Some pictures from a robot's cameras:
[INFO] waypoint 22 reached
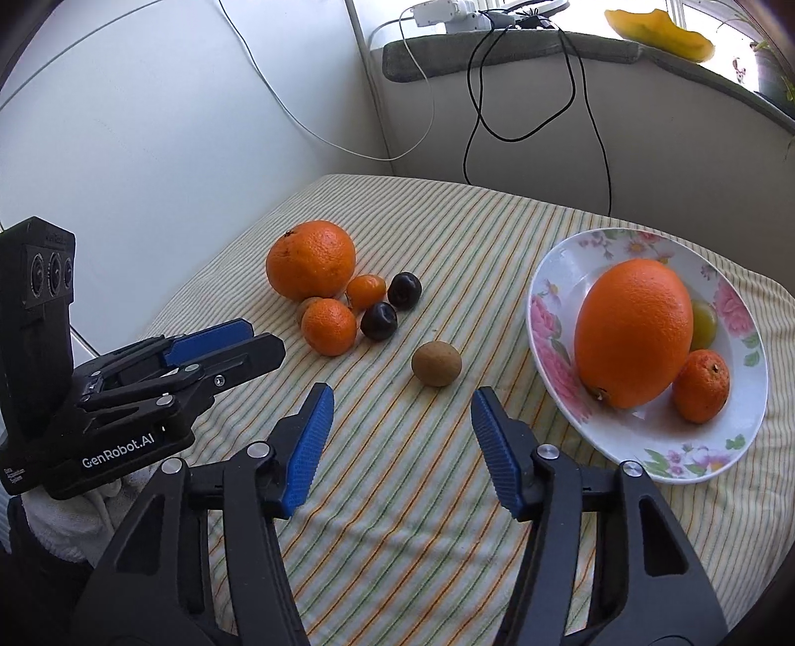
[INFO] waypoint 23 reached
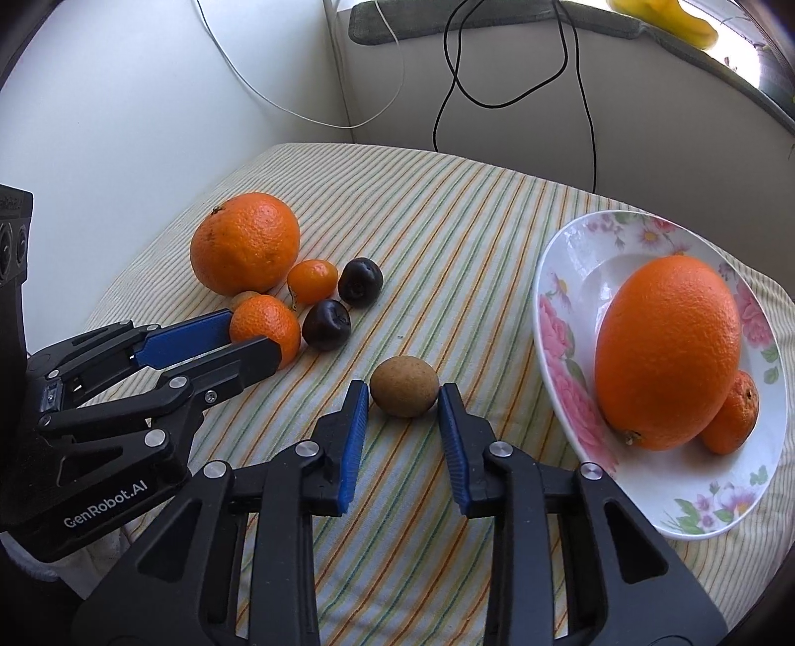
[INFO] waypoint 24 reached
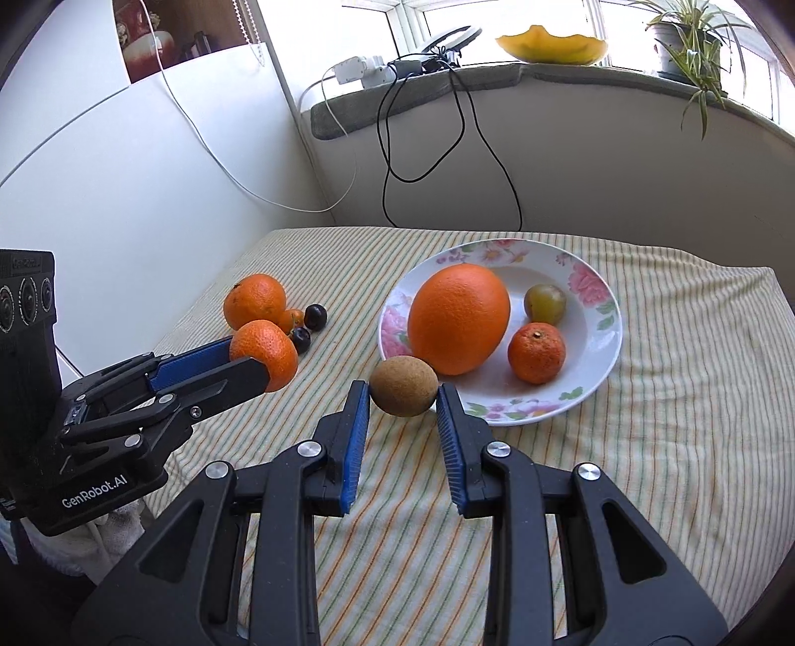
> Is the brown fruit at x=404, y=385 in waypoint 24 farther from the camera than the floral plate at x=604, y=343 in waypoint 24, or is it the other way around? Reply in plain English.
From the camera's viewpoint, the farther of the brown fruit at x=404, y=385 in waypoint 24 and the floral plate at x=604, y=343 in waypoint 24 is the floral plate.
